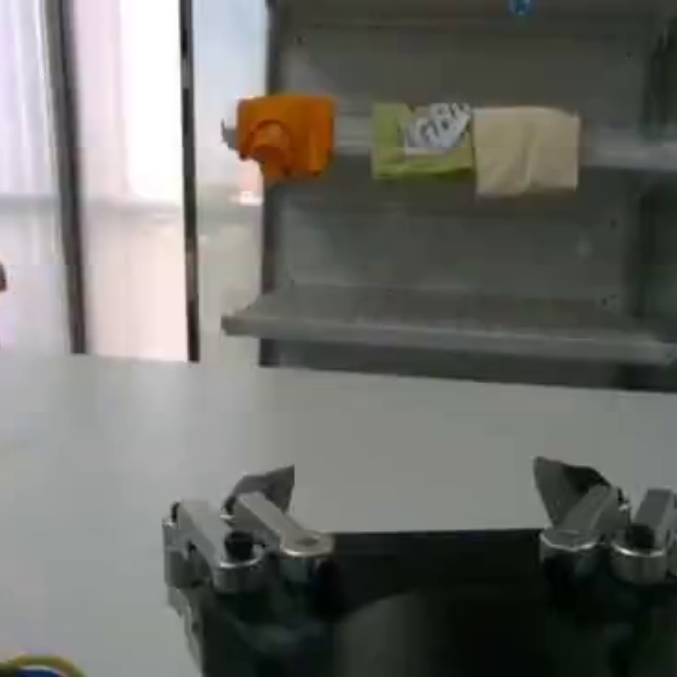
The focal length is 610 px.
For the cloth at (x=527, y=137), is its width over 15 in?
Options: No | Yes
No
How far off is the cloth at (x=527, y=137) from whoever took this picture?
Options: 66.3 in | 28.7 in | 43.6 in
43.6 in
